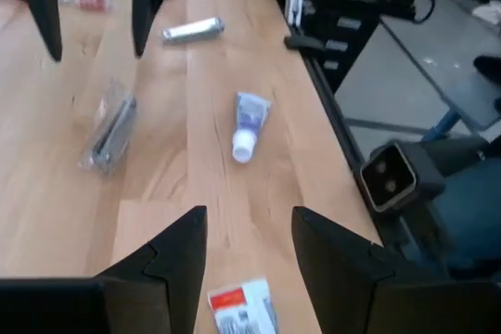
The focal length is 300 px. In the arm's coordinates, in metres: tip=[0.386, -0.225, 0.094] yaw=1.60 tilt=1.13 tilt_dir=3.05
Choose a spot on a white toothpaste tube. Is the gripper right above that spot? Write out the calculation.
White toothpaste tube: at (241, 304)
Going straight down, the gripper lands at: (203, 309)
Error right in the image ≈ 0.021 m
Error up in the image ≈ 0.002 m
Image right, in the arm's axes = (cos(yaw), sin(yaw)) = (cos(1.60), sin(1.60)) = (-0.029, 1.000)
Image up, in the arm's axes = (-sin(yaw), cos(yaw)) = (-1.000, -0.029)
Move = error right * image right + error up * image up = 0.021 * (-0.029, 1.000) + 0.002 * (-1.000, -0.029) = (-0.003, 0.021) m
Goal = tip + move = (0.386, -0.225) + (-0.003, 0.021) = (0.383, -0.204) m
Distance to move = sqrt((-0.003)^2 + 0.021^2) = 0.021 m
Lined up (within 0.02 m)? 0.021 >= 0.02, so no
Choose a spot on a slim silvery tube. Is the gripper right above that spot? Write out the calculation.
Slim silvery tube: at (204, 29)
Going straight down, the gripper lands at: (203, 309)
Error right in the image ≈ -0.020 m
Error up in the image ≈ 0.306 m
Image right, in the arm's axes = (cos(yaw), sin(yaw)) = (cos(1.60), sin(1.60)) = (-0.029, 1.000)
Image up, in the arm's axes = (-sin(yaw), cos(yaw)) = (-1.000, -0.029)
Move = error right * image right + error up * image up = -0.020 * (-0.029, 1.000) + 0.306 * (-1.000, -0.029) = (-0.305, -0.029) m
Goal = tip + move = (0.386, -0.225) + (-0.305, -0.029) = (0.081, -0.254) m
Distance to move = sqrt((-0.305)^2 + (-0.029)^2) = 0.306 m
Lined up (within 0.02 m)? 0.306 >= 0.02, so no
